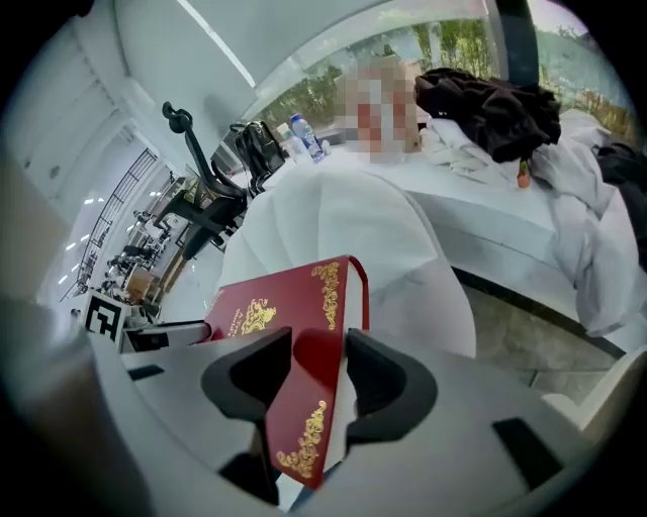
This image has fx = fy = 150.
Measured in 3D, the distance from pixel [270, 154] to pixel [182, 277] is 2.390 meters.
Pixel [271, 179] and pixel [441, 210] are 0.776 meters apart.
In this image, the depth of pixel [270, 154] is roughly 0.728 meters.
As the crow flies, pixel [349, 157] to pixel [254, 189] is 0.632 meters.
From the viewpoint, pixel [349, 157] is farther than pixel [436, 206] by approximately 0.215 meters.
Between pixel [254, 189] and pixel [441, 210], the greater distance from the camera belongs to pixel [254, 189].
